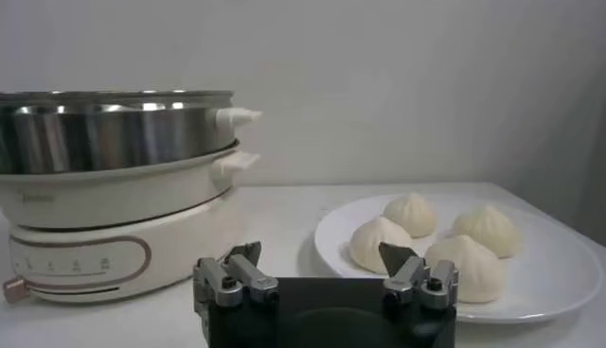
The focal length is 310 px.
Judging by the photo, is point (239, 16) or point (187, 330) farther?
point (239, 16)

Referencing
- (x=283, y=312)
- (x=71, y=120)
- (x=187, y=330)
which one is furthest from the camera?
(x=187, y=330)

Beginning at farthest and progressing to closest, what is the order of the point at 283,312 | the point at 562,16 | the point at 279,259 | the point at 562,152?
1. the point at 562,152
2. the point at 562,16
3. the point at 279,259
4. the point at 283,312

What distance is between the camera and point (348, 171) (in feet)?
2.403

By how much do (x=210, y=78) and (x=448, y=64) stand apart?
52.1 cm

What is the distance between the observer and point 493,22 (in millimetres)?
638

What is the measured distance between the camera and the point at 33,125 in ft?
0.877

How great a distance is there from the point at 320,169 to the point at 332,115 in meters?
0.127

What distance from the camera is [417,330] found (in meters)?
0.132

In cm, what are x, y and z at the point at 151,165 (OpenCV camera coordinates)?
(-15.1, -1.2, 30.6)

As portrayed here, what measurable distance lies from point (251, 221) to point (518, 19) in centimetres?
66.7

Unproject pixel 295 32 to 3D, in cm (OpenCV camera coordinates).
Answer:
(-2.3, -31.2, 67.3)

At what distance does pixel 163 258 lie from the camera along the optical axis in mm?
342

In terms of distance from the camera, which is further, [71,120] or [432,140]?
[432,140]

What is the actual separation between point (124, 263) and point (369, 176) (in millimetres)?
533

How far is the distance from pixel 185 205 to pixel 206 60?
1.532 feet

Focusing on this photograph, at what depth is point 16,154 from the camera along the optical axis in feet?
0.894

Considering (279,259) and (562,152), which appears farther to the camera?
(562,152)

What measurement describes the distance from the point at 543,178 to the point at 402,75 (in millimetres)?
398

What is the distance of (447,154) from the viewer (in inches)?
27.99

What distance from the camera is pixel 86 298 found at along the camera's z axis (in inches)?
12.91

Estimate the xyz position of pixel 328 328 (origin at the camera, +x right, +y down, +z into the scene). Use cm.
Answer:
(0.9, 6.3, 13.1)

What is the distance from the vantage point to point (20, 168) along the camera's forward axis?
10.89 inches
